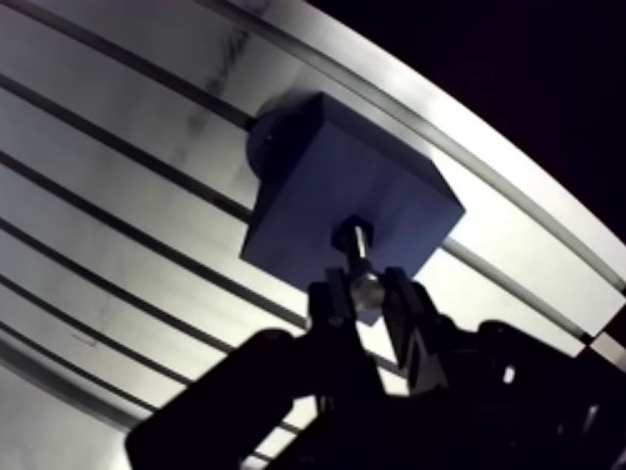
the blue block at column 340, row 188 z distance from camera - 20.1 cm
the bolt at column 359, row 259 camera depth - 18.8 cm
range delta point column 225, row 324 minus point column 522, row 165 - 5.4 cm
camera distance point column 494, row 219 minus point column 258, row 224 - 7.0 cm
lens-to-point column 394, row 170 distance - 19.9 cm
nearer to lens (point column 474, row 161 / point column 625, row 350) - point column 474, row 161
